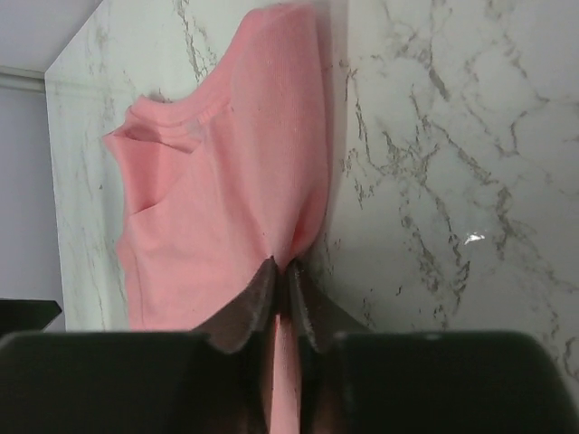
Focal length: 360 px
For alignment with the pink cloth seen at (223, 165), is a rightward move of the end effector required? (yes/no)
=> No
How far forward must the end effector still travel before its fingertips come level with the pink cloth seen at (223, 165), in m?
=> 0.052 metres.
